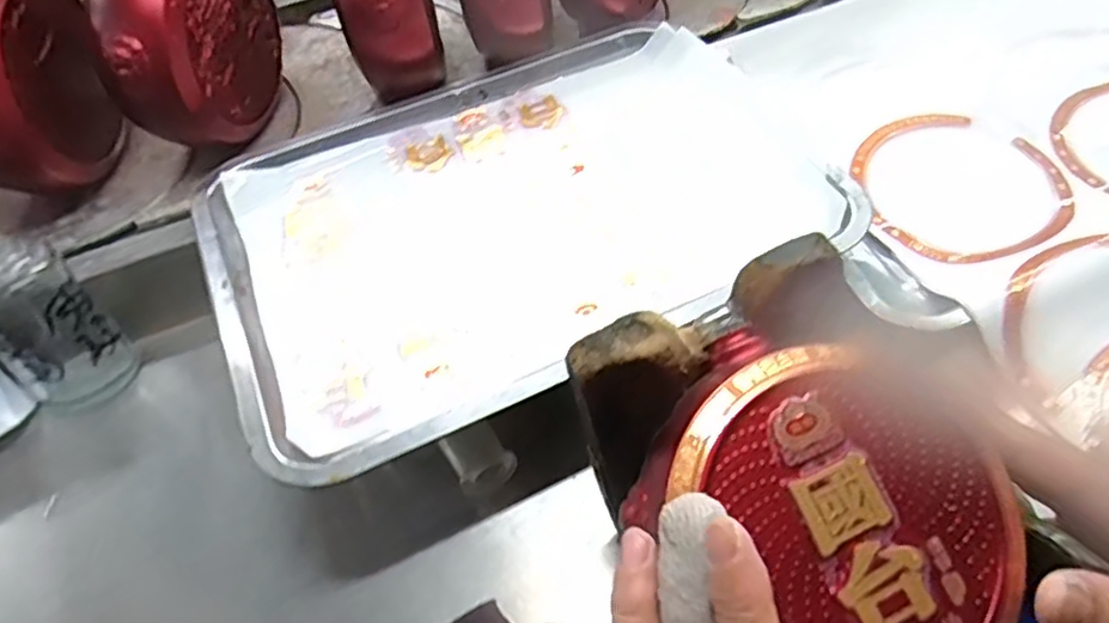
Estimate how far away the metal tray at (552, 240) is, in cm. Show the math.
Edge pixels: (241, 428), (838, 174)
Actual size: about 38.7 cm
Size in pixels = sqrt((838 - 241)^2 + (428 - 174)^2) = 649 px
Focal length: about 750 px
Distance from the camera = focal length * actual size / size in pixels = 750 * 38.7 / 649 = 44.7 cm
